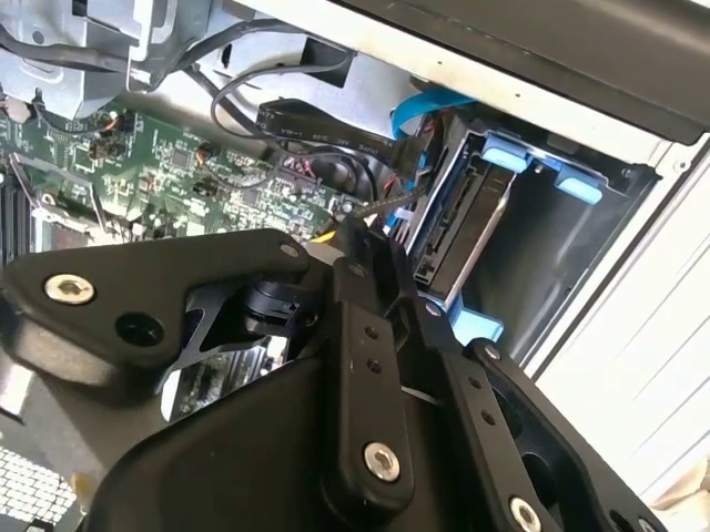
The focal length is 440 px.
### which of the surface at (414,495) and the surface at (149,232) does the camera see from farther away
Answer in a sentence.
I'd go with the surface at (149,232).

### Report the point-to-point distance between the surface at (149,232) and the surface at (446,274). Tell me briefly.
24.4 cm or so.

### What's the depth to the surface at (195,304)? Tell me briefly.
Roughly 8.7 cm.

